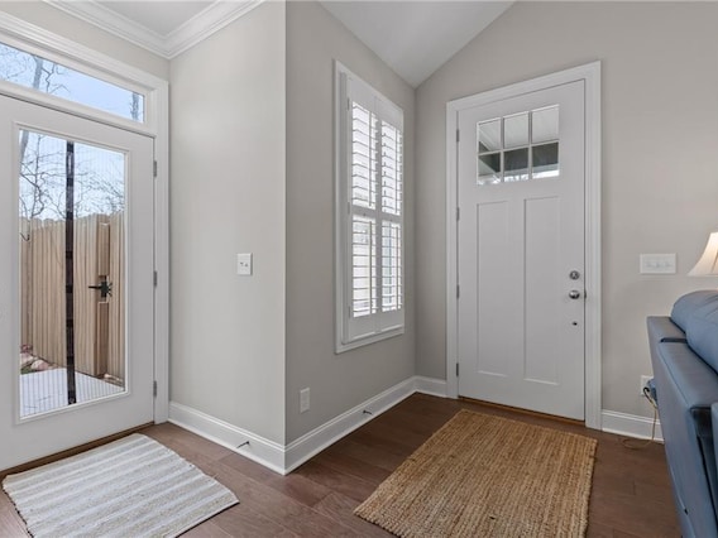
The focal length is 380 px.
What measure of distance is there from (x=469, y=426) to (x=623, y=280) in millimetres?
1416

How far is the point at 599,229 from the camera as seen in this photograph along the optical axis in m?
2.62

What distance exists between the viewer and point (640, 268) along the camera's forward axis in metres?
2.51

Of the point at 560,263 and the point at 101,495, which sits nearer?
the point at 101,495

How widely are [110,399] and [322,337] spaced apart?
1437mm

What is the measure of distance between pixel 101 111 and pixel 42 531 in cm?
227

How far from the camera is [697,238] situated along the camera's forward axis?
2.36 metres

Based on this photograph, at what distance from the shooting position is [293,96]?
213 cm

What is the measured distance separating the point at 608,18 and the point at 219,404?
364cm

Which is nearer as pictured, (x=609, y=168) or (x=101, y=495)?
(x=101, y=495)

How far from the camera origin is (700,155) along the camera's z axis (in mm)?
2351

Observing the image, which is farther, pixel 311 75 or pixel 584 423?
pixel 584 423

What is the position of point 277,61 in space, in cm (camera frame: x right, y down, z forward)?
(-45, -115, 211)

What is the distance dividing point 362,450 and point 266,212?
153 centimetres

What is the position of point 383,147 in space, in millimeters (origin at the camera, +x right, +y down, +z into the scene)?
(185, -921, 2885)

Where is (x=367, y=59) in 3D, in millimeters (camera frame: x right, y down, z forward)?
(58, -1512, 2760)

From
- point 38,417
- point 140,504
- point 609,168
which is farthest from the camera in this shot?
point 609,168

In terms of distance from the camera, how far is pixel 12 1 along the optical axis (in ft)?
6.56

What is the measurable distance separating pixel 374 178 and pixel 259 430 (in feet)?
5.99

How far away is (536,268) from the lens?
2.86 metres

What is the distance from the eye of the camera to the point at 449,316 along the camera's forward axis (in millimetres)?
3241

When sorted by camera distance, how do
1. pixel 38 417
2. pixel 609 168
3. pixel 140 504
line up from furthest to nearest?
pixel 609 168, pixel 38 417, pixel 140 504

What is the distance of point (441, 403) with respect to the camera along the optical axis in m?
3.11
